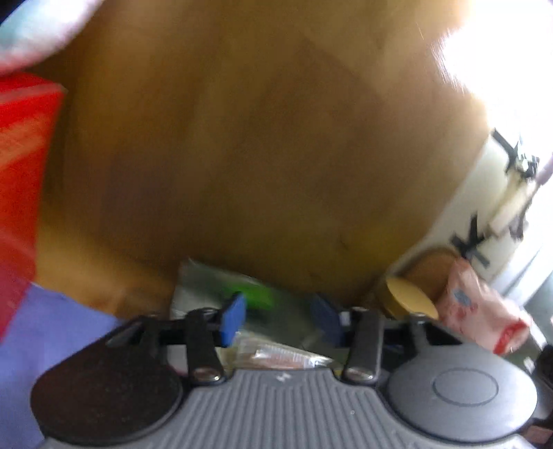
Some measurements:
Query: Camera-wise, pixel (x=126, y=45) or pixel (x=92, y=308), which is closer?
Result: pixel (x=126, y=45)
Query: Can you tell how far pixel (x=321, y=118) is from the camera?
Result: around 19 cm
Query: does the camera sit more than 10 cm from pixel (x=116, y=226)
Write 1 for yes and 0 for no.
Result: 1
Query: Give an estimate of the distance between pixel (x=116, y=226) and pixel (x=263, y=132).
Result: around 16 cm
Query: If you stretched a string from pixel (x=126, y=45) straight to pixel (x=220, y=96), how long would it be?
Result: around 9 cm
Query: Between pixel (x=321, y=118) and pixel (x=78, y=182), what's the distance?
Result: around 22 cm
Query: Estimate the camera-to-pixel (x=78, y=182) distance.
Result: around 18 cm
